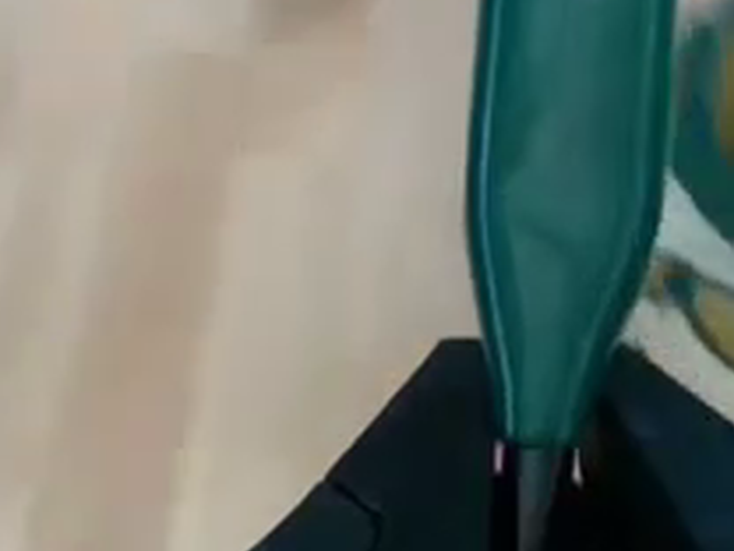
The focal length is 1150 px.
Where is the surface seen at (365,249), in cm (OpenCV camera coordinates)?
(0.0, -1.0, 42.5)

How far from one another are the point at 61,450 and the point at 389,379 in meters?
0.12

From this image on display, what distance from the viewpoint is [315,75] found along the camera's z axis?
461mm

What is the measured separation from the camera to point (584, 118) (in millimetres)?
95

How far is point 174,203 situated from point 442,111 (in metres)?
0.11

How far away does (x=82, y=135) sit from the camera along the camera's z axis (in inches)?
18.04

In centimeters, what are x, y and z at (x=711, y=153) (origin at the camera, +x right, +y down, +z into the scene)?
(8.6, -3.1, 28.1)

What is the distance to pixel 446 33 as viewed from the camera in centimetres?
46.5

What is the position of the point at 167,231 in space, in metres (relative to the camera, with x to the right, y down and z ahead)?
(-0.075, -0.017, 0.436)

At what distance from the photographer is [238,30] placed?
1.557 ft

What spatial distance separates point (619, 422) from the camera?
8.6cm

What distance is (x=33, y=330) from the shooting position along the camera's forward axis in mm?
424

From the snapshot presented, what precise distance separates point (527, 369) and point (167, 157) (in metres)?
0.37

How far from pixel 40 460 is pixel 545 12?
34.3 centimetres

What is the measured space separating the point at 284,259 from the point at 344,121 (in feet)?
0.21

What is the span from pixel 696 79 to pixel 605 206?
207mm

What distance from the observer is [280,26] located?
47.4 cm

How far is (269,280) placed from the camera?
0.42 meters
